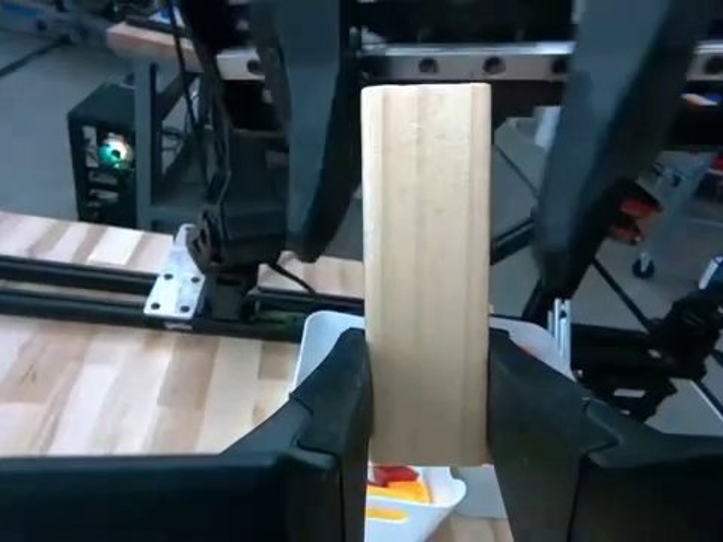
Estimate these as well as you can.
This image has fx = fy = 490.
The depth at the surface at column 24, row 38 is 434 centimeters.
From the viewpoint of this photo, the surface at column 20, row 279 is 54 centimeters away.
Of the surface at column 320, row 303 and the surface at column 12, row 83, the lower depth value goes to the surface at column 320, row 303.
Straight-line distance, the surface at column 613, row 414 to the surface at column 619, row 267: 307 centimeters.
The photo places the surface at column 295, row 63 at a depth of 13 centimeters.
